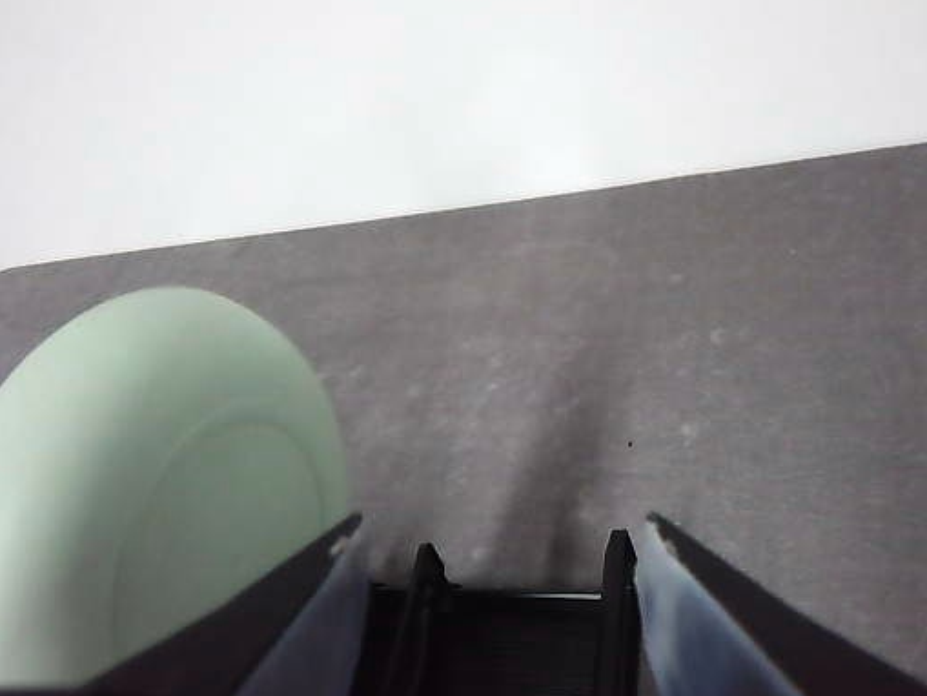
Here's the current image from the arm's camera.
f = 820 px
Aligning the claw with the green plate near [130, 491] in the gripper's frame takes 124 mm to the left and 61 mm down.
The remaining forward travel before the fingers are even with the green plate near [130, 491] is 135 mm.
